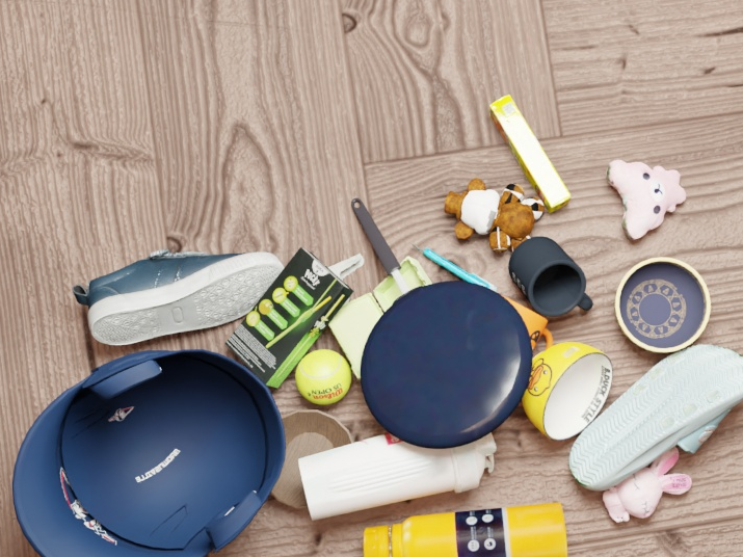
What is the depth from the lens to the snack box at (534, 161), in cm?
116.8
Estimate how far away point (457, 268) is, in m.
1.159
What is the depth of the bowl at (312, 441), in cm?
113.7
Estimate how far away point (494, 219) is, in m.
1.120
